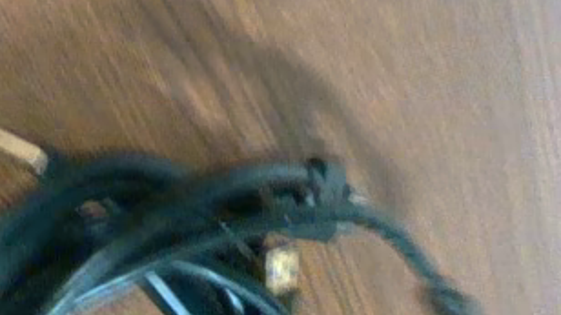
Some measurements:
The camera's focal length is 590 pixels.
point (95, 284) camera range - 5.0 inches
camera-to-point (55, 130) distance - 5.6 inches
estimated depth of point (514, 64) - 11.4 inches
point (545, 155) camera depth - 12.7 inches
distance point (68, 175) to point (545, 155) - 10.1 inches
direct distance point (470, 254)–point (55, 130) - 8.1 inches
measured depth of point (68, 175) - 5.6 inches
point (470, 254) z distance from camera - 11.2 inches
